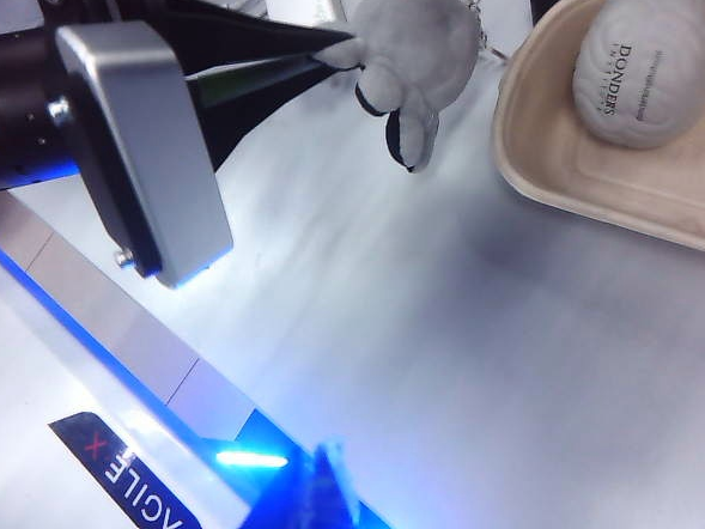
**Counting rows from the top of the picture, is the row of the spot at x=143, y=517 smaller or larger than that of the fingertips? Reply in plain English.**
The row number is larger for the spot at x=143, y=517.

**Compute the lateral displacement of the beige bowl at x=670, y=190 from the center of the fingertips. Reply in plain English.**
6.1 inches right to line up with the beige bowl.

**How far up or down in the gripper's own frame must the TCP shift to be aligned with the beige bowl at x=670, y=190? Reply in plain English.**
The up/down offset of the beige bowl at x=670, y=190 from the tool axis, in the tool frame, is 1.4 inches down.

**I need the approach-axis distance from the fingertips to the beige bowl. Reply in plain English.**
Around 7.0 inches forward.

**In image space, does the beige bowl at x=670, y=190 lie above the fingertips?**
Yes.

